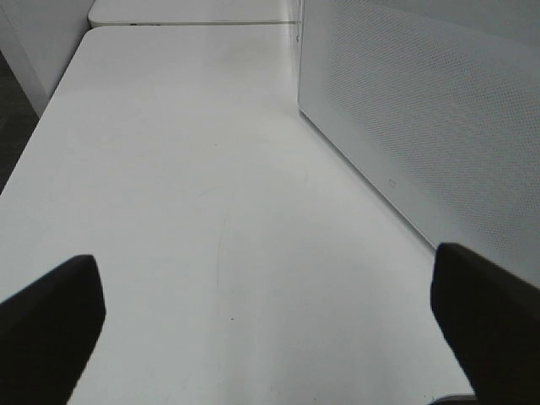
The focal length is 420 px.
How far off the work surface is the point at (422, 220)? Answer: Measured up from the work surface, the point at (422, 220) is at 0.7 in.
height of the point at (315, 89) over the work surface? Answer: Measured up from the work surface, the point at (315, 89) is at 2.1 in.
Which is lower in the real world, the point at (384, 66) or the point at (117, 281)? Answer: Of the point at (384, 66) and the point at (117, 281), the point at (117, 281) is lower.
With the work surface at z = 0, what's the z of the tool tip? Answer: The tool tip's height over the work surface is 9.7 in.
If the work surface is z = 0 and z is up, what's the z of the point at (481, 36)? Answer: The point at (481, 36) is 8.2 in above the work surface.
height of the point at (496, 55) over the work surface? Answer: Measured up from the work surface, the point at (496, 55) is at 7.9 in.
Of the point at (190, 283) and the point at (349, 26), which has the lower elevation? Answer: Of the point at (190, 283) and the point at (349, 26), the point at (190, 283) is lower.
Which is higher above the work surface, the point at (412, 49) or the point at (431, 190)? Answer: Of the point at (412, 49) and the point at (431, 190), the point at (412, 49) is higher.
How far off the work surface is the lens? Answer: The lens's height over the work surface is 14.1 in.
